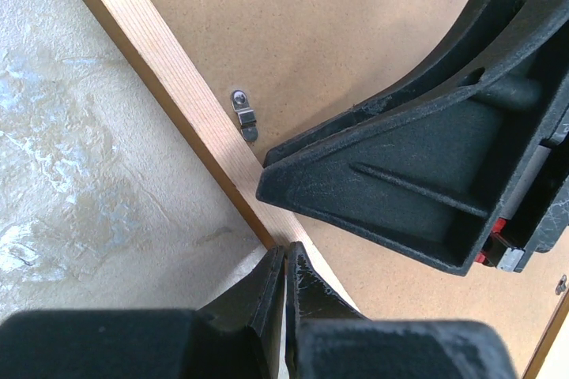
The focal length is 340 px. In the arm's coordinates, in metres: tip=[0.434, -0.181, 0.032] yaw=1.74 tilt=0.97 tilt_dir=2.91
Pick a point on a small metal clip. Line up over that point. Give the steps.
Small metal clip: pixel (238, 98)
Going straight down, the gripper lands at: (268, 244)
Error right in the picture ≈ -0.020 m
Error up in the picture ≈ 0.066 m
Picture right, in the arm's axes = (cos(yaw), sin(yaw)) = (cos(1.74), sin(1.74)) = (-0.168, 0.986)
Picture up, in the arm's axes = (-sin(yaw), cos(yaw)) = (-0.986, -0.168)
Move = error right × picture right + error up × picture up = -0.020 × (-0.168, 0.986) + 0.066 × (-0.986, -0.168) = (-0.062, -0.031) m
Target = tip + move = (0.434, -0.181) + (-0.062, -0.031) = (0.372, -0.212) m
Length of the move = √((-0.062)² + (-0.031)²) = 0.069 m
Lined up to begin with (within 0.02 m)? 0.069 ≥ 0.02, so no
